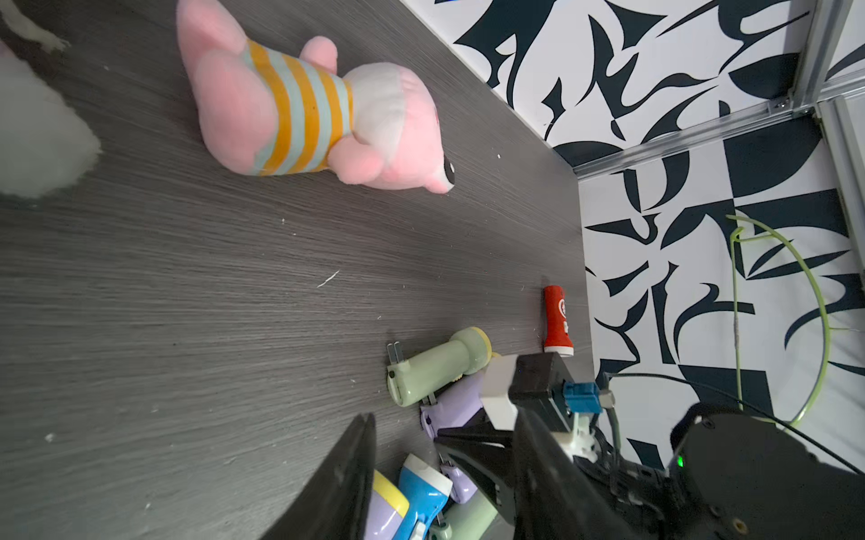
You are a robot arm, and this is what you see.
the pink plush along-axis distance ahead of gripper - 6 inches
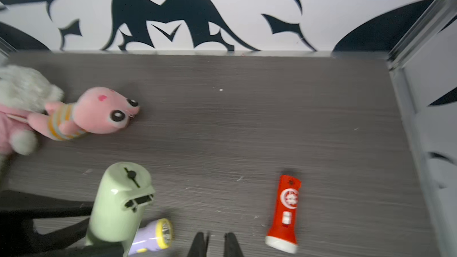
the red torch at (283, 214) along-axis distance ahead of gripper - 7 inches
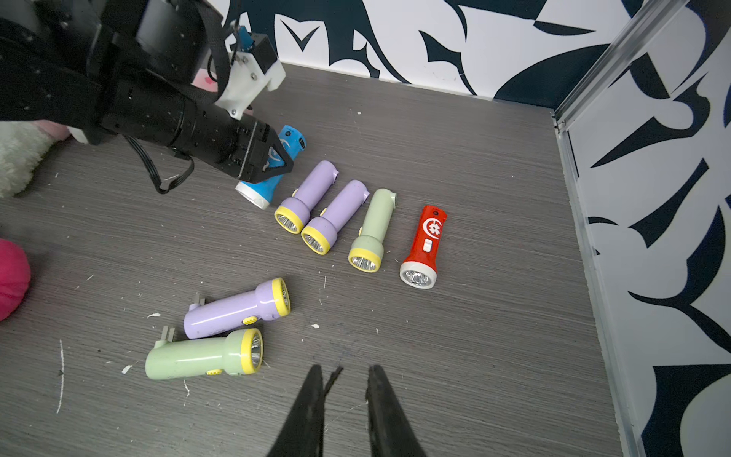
the loose green flashlight at (201, 357) along-axis distance ahead of gripper - 5 inches
